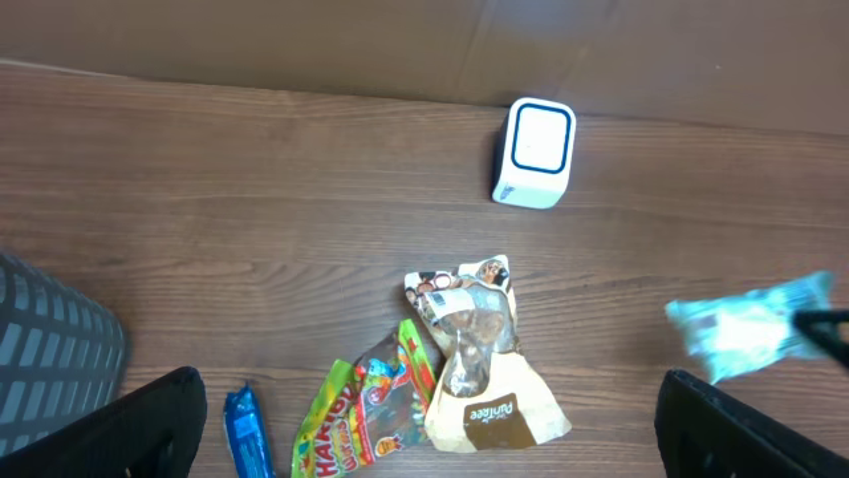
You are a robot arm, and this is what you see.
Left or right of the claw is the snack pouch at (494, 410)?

right

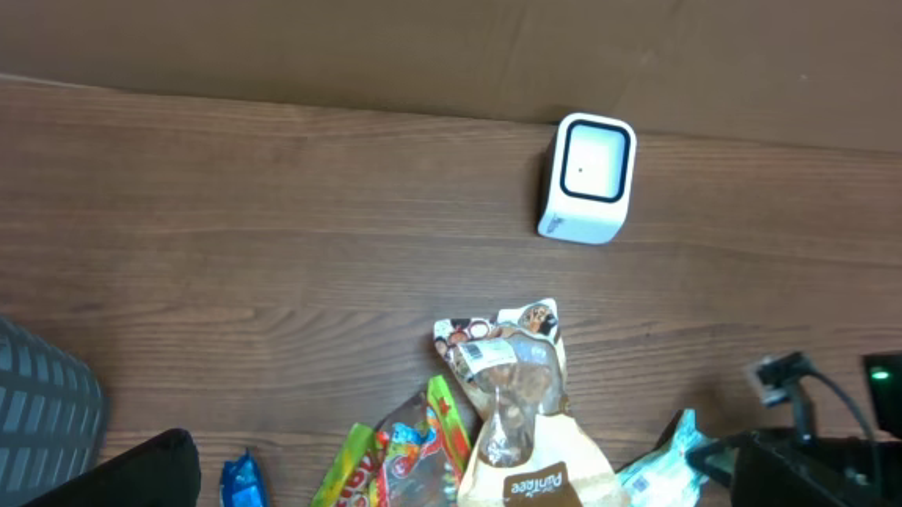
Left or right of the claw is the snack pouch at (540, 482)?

right

